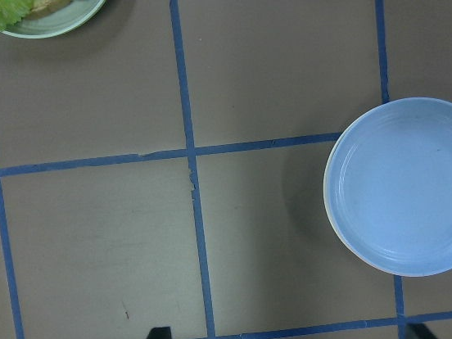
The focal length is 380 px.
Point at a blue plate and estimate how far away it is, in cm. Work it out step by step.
Location: (414, 184)
Edges: (415, 97), (415, 275)
Size in pixels = 275 - 97 = 178 px
True size ≈ 20.6 cm
Depth = focal length * true size / size in pixels = 380 * 20.6 / 178 = 44.0 cm
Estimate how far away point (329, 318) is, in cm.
48.5
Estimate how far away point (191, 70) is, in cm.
45.9
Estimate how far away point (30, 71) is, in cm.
45.7
